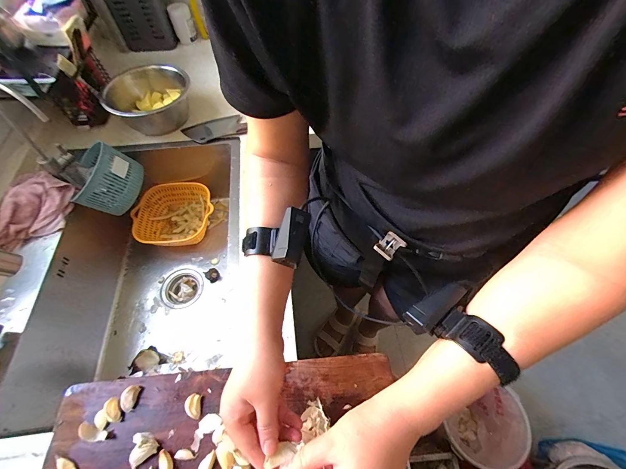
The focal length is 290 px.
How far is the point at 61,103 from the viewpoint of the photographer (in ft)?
2.282

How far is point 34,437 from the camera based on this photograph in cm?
41.8

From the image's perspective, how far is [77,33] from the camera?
0.677 m

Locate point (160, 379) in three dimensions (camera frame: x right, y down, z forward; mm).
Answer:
(-234, 222, 440)

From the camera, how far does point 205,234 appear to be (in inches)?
33.24

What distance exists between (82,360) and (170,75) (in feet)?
2.364

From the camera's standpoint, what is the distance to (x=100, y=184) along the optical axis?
63.0 cm

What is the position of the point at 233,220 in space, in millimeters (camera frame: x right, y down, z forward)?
(-174, -30, 628)

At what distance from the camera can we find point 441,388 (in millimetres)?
276

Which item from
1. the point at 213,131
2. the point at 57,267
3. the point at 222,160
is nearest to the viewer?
the point at 57,267

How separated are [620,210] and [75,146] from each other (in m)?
0.974

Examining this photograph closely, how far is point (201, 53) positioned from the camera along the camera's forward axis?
3.083 feet

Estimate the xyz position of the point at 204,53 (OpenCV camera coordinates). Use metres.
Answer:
(-0.352, -0.587, 0.928)

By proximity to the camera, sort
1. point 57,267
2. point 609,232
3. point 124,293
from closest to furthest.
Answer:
1. point 609,232
2. point 57,267
3. point 124,293

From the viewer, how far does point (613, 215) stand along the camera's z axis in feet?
0.724

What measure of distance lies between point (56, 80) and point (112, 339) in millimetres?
596

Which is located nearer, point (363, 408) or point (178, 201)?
point (363, 408)

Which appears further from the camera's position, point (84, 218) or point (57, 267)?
point (84, 218)

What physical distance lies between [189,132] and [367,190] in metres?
0.641

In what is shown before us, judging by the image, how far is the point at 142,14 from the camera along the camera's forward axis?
85.8 cm

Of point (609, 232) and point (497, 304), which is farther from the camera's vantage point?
point (497, 304)

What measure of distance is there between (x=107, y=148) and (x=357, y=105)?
65.2 cm

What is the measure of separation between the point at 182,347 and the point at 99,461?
0.989 feet
